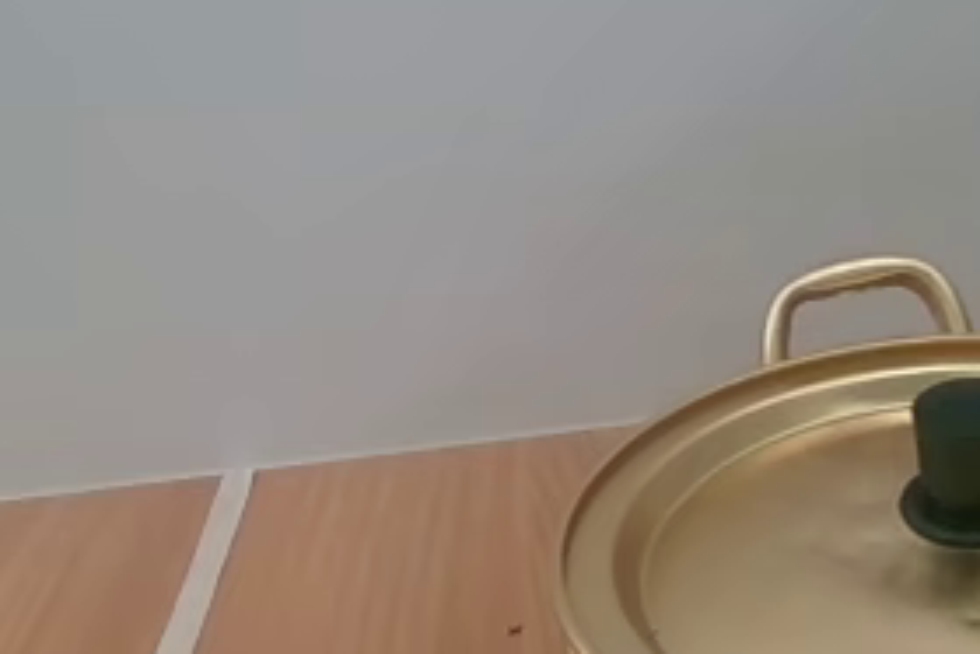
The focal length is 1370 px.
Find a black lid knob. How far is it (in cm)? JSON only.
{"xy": [971, 498], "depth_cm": 26.1}
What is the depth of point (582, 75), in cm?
42.8
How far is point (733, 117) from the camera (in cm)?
43.4
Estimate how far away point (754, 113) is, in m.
0.433
